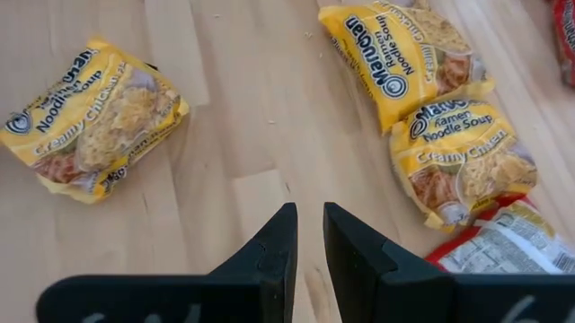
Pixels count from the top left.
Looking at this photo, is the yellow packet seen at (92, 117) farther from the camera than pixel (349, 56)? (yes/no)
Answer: no
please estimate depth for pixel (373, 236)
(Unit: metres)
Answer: about 0.077 m
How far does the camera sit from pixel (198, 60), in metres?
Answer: about 0.295 m
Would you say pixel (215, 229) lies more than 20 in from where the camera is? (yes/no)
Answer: no
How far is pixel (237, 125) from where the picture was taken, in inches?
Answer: about 11.0 in
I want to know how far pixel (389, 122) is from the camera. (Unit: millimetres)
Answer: about 271 mm
